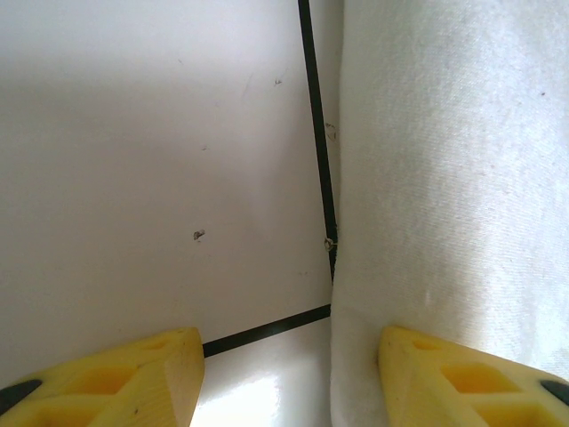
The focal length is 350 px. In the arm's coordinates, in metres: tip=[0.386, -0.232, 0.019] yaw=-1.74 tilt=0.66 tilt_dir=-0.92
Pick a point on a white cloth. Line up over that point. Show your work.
White cloth: pixel (453, 246)
Spot straight below the gripper: (270, 332)
Offset right in the picture ≈ 0.034 m
Offset up in the picture ≈ 0.027 m
Picture right, in the arm's axes = (cos(yaw), sin(yaw)) = (cos(-1.74), sin(-1.74)) = (-0.168, -0.986)
Picture up, in the arm's axes = (-sin(yaw), cos(yaw)) = (0.986, -0.168)
Move = offset right × picture right + offset up × picture up = 0.034 × (-0.168, -0.986) + 0.027 × (0.986, -0.168) = (0.021, -0.038) m
Goal = tip + move = (0.386, -0.232) + (0.021, -0.038) = (0.407, -0.270) m
Distance to move = √(0.021² + (-0.038)²) = 0.043 m
Lined up before the move (within 0.02 m)? 0.043 ≥ 0.02, so no
